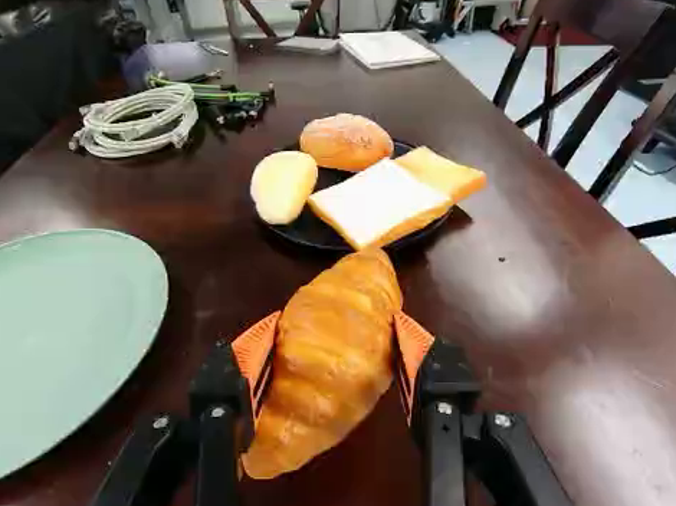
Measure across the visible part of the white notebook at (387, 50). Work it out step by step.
True size ≈ 20.7 cm
Edges: (347, 50), (430, 50)
Size in pixels = 430 - 347 = 83 px
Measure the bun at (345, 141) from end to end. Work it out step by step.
True size ≈ 12.0 cm
Edges: (301, 134), (391, 149)
Size in pixels = sqrt((391 - 301)^2 + (149 - 134)^2) = 91 px
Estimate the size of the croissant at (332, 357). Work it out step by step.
True size ≈ 11.4 cm
Edges: (304, 463), (361, 252)
Size in pixels = sqrt((361 - 304)^2 + (463 - 252)^2) = 219 px
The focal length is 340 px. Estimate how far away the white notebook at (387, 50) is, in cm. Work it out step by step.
Distance = focal length * true size / size in pixels = 340 * 20.7 / 83 = 84.8 cm
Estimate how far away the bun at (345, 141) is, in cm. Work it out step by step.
Distance = focal length * true size / size in pixels = 340 * 12.0 / 91 = 44.8 cm
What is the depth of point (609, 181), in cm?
65.2
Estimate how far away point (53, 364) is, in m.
0.27
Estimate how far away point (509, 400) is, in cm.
25.0
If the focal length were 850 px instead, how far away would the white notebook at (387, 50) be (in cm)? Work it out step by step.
Distance = focal length * true size / size in pixels = 850 * 20.7 / 83 = 212.0 cm
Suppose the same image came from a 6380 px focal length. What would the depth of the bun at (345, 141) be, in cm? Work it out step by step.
Distance = focal length * true size / size in pixels = 6380 * 12.0 / 91 = 841.3 cm
